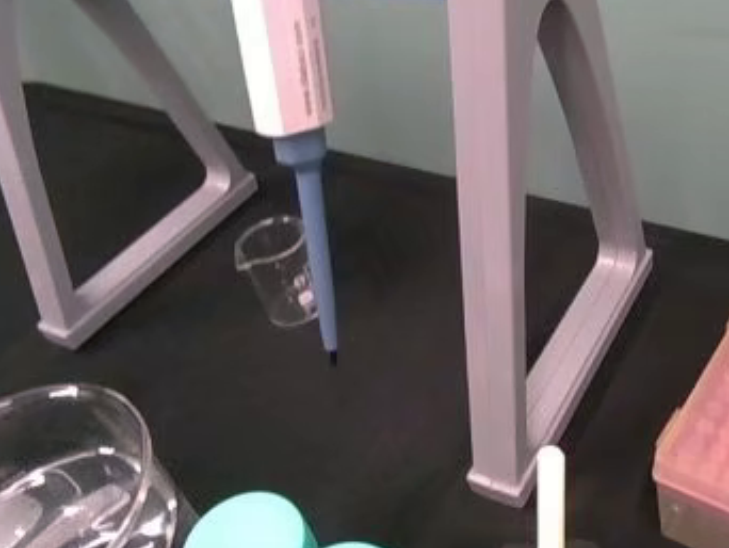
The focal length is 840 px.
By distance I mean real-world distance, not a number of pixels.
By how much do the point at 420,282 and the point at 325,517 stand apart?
0.152m

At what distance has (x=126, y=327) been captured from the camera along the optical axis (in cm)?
51.6

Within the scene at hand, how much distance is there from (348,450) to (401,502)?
0.042 m

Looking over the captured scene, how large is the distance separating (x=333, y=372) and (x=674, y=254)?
0.643 ft

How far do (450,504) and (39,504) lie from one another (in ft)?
0.529

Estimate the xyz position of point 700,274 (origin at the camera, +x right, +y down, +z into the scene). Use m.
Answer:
(0.180, 0.000, 0.430)

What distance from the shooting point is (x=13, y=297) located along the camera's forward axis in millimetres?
566

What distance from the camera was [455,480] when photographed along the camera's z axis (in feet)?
1.236

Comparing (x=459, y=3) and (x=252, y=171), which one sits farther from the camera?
(x=252, y=171)

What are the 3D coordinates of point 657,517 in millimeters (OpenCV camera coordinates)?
(122, 102, 336)

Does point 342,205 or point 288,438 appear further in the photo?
point 342,205

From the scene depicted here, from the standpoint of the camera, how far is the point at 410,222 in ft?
1.722

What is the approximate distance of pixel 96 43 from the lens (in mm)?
1268

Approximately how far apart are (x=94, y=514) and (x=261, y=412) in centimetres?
13.4

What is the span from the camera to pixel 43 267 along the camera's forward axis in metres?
0.486

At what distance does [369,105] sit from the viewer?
0.998 meters

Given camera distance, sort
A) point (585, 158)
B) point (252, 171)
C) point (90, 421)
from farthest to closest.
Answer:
point (252, 171), point (585, 158), point (90, 421)

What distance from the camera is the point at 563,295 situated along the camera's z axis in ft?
1.471

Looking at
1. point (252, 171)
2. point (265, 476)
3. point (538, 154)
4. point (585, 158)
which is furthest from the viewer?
point (538, 154)

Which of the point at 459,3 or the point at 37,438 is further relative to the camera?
the point at 37,438

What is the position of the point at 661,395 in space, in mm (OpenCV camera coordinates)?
(140, 57, 380)

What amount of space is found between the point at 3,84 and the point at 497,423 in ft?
0.954

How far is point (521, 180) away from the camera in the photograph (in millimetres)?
289
